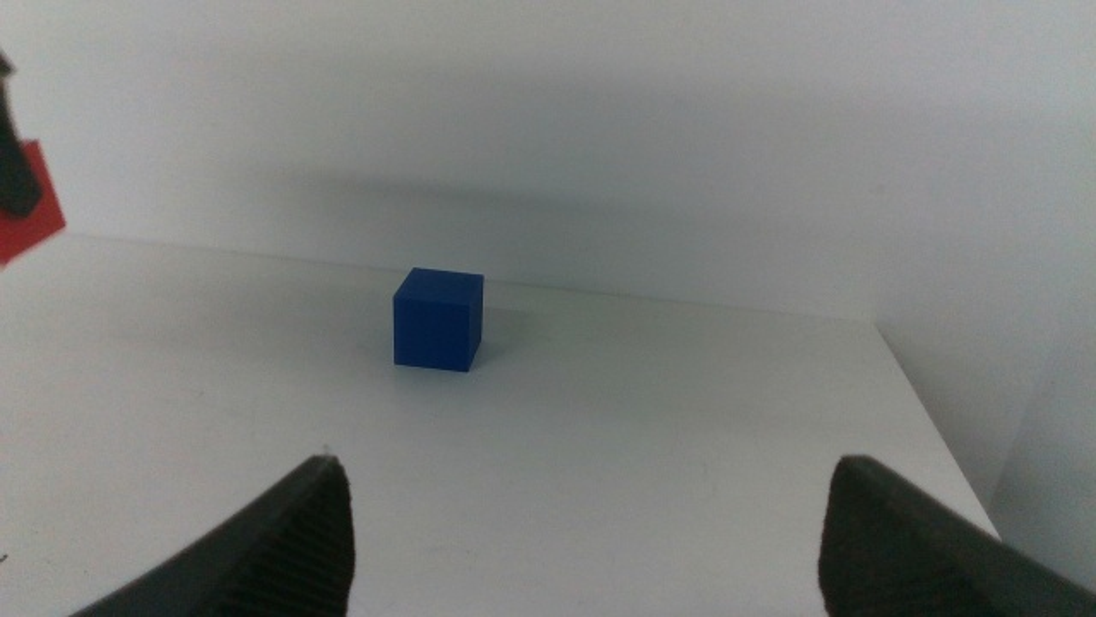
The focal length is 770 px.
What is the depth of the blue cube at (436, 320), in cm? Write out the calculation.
Actual size ≈ 6.7 cm
Endpoints: (432, 367), (441, 272)
Apparent size = √((441 − 432)² + (367 − 272)²) = 95 px
Depth = focal length × actual size / apparent size = 770 × 6.7 / 95 = 54.3 cm
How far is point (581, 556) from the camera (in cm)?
36.6
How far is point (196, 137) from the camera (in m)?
0.644
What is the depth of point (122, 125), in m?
0.647
